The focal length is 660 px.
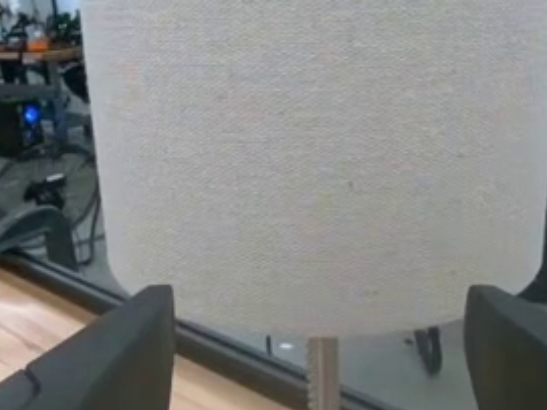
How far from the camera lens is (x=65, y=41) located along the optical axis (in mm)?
4232

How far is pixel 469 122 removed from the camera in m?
0.182

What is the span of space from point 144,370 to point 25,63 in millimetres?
4579

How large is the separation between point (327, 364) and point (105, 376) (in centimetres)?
18.3

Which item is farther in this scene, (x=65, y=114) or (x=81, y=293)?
(x=65, y=114)

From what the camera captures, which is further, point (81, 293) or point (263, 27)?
point (81, 293)

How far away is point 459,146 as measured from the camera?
18.3 cm

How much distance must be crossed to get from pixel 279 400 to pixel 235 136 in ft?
0.991

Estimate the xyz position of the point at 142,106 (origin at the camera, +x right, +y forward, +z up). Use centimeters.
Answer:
(-3.8, 19.0, 2.9)

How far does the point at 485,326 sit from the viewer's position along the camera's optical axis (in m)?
0.099

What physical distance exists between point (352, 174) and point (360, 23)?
0.041 m

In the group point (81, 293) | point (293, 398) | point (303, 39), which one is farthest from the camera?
point (81, 293)

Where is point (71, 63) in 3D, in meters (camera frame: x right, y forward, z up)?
(-1.283, 4.132, 0.899)

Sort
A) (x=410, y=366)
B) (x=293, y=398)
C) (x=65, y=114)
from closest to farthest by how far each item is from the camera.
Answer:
(x=293, y=398) → (x=410, y=366) → (x=65, y=114)

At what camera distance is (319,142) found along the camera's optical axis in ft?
0.600

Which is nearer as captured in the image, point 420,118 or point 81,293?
point 420,118

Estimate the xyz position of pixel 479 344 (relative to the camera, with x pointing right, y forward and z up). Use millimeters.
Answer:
(32, 101, -21)

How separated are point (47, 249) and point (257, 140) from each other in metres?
0.569

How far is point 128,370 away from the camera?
0.077m

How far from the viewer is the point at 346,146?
0.599 ft

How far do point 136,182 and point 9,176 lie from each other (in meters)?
2.961

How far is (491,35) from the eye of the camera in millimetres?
177

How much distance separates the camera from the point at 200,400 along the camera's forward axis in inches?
17.87
